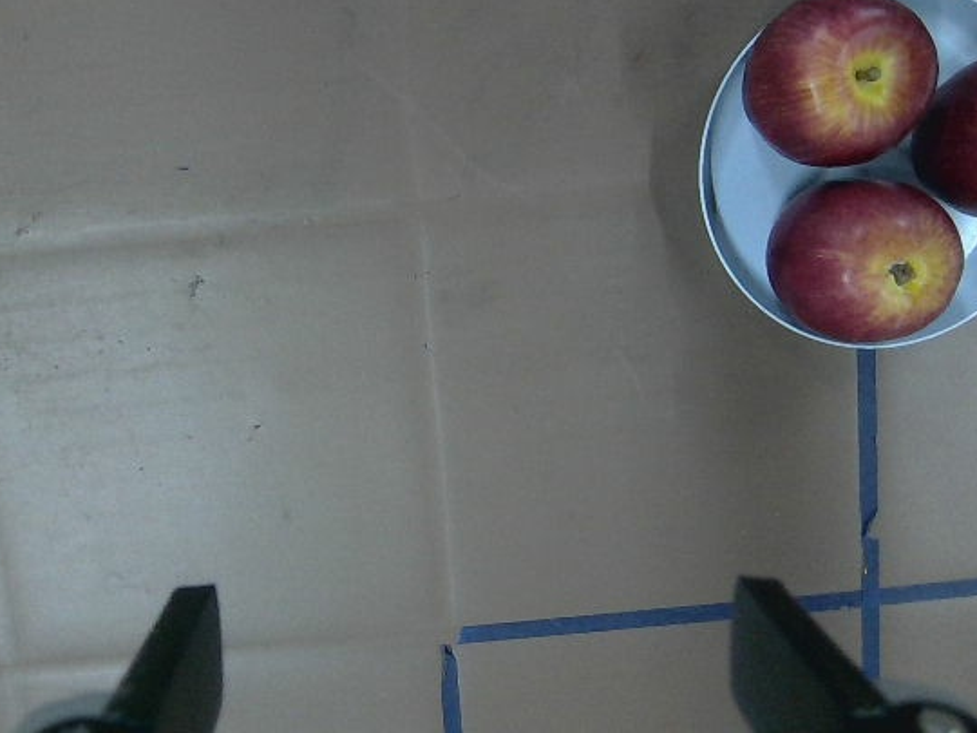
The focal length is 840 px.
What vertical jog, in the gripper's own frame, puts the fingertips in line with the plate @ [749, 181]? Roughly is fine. 9 centimeters up.
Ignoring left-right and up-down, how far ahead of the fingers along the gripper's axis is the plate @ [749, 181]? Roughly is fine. 28 centimeters.
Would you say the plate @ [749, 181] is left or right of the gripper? Right.
